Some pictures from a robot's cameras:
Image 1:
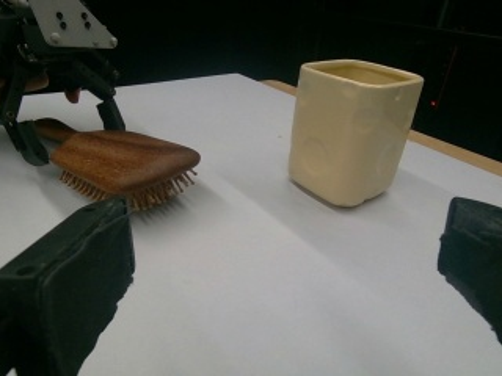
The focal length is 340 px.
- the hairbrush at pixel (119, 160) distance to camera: 268mm.
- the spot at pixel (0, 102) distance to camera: 286mm.
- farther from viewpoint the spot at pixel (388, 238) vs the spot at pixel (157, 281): The spot at pixel (388, 238).
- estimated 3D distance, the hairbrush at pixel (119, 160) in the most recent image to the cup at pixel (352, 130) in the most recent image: 180mm.
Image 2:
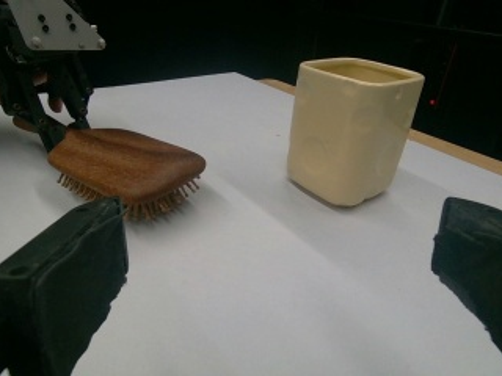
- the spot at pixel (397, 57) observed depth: 1438mm.
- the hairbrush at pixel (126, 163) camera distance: 268mm.
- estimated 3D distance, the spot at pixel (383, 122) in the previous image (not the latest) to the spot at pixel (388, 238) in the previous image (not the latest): 91mm.
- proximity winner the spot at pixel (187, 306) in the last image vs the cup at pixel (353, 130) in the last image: The spot at pixel (187, 306) in the last image.
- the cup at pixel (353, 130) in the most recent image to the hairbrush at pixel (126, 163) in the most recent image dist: 177mm.
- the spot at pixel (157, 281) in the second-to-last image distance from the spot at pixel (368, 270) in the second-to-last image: 143mm.
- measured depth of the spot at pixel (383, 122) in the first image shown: 257mm.
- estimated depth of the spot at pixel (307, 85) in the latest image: 274mm.
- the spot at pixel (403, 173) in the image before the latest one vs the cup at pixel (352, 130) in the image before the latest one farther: The spot at pixel (403, 173) in the image before the latest one.
